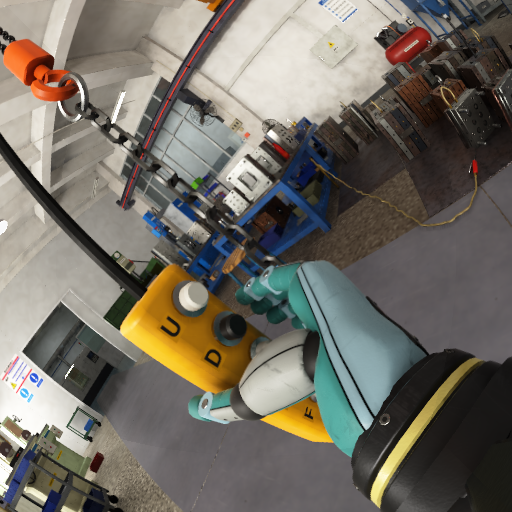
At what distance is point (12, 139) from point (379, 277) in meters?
6.03

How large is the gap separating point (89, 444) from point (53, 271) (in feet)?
14.61

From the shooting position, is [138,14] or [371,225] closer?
[371,225]

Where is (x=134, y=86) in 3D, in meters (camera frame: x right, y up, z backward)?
(-3.122, 4.355, -5.007)

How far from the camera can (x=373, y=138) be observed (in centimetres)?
240.5

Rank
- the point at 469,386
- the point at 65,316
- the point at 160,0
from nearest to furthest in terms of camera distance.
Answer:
the point at 469,386 → the point at 160,0 → the point at 65,316

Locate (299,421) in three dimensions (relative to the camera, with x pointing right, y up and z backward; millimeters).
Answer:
(37, -140, -181)

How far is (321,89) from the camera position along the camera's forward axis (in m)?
4.08

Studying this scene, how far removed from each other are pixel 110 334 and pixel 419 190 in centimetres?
686.0

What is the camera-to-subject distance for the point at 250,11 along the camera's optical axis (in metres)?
3.31

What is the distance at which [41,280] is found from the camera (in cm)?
494.5

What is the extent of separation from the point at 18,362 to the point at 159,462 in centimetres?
545.8

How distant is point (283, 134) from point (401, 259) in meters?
2.05

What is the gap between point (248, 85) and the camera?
443.9cm

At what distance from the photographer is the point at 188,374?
0.16m

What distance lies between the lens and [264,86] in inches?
171.98

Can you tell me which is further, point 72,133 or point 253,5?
point 72,133

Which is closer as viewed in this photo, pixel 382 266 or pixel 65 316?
pixel 382 266

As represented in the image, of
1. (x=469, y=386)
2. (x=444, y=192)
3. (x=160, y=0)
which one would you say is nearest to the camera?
(x=469, y=386)

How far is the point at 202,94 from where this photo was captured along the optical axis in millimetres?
4656

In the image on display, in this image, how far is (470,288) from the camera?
2.075 feet

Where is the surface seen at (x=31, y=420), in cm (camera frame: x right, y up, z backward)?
(-511.1, -374.5, -327.8)

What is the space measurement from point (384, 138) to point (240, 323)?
2.73m
